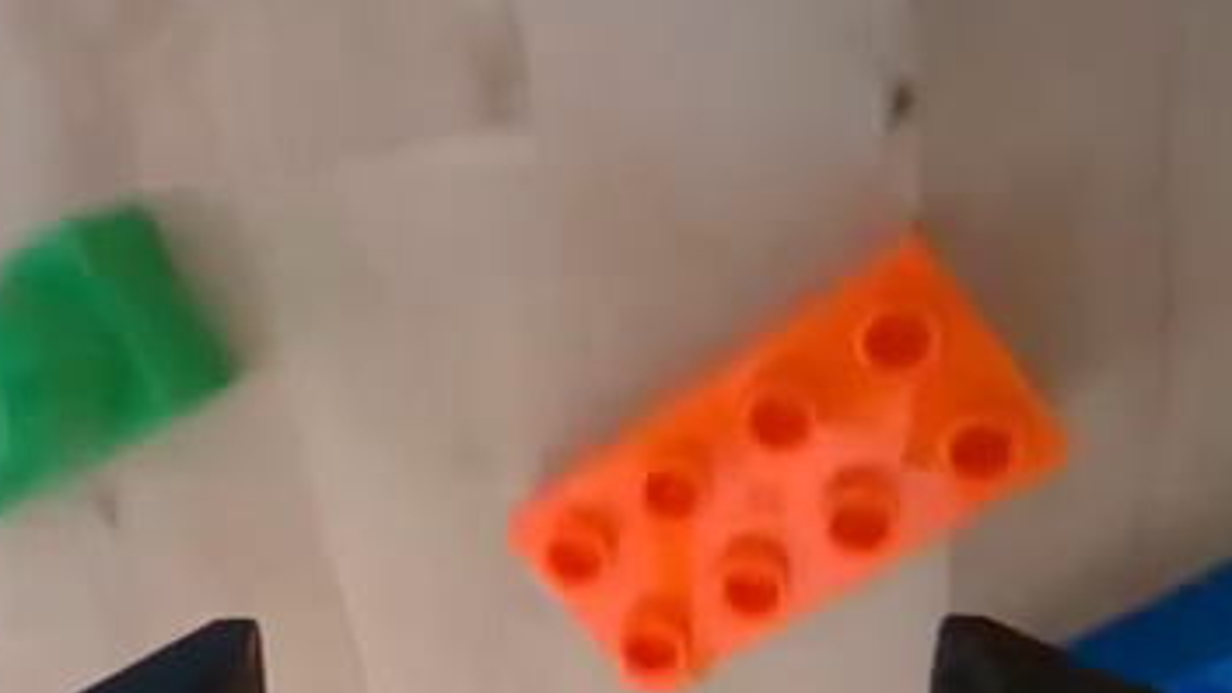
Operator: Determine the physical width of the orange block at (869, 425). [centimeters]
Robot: 3.1 cm.
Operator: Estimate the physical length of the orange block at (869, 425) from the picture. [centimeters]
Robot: 6.2 cm.
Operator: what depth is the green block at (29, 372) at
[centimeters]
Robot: 14.4 cm.
